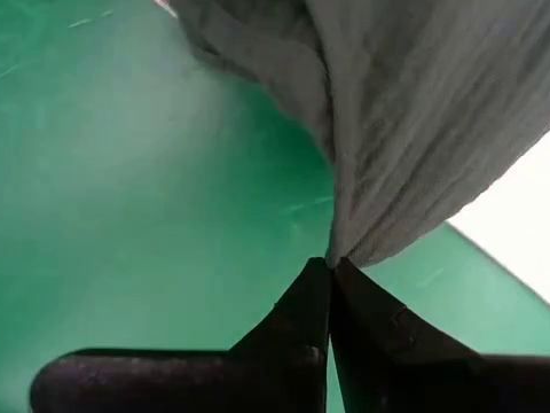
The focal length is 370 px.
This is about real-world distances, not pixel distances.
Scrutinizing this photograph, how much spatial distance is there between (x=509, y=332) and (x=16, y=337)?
0.23 m

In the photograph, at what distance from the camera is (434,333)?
0.202ft

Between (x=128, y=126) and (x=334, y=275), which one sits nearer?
(x=334, y=275)

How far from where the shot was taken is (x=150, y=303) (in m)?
0.15

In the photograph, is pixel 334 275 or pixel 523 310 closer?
pixel 334 275

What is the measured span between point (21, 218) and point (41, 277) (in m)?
0.03

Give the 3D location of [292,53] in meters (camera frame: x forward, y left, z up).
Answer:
(0.129, -0.006, 0.053)

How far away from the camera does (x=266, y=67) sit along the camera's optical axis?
0.13m

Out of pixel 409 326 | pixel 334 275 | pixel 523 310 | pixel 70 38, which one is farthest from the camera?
pixel 523 310

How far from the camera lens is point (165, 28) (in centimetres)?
13.2

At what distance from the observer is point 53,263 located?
0.15 metres

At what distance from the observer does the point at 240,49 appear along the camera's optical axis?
5.17 inches

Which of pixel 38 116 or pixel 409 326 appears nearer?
pixel 409 326

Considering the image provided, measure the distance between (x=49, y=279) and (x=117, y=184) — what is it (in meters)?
0.05

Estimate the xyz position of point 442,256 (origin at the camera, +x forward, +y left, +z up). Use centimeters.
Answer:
(16.6, -7.6, -2.3)

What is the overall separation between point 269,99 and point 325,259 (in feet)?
0.23

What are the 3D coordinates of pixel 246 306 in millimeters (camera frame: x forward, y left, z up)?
(161, 12, -43)

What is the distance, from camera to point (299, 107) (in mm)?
135

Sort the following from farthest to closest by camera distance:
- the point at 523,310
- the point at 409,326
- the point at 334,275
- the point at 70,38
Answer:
1. the point at 523,310
2. the point at 70,38
3. the point at 334,275
4. the point at 409,326

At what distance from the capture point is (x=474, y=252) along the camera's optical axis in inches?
6.60

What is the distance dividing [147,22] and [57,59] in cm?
3.4

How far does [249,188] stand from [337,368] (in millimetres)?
80

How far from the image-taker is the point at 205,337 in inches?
6.37
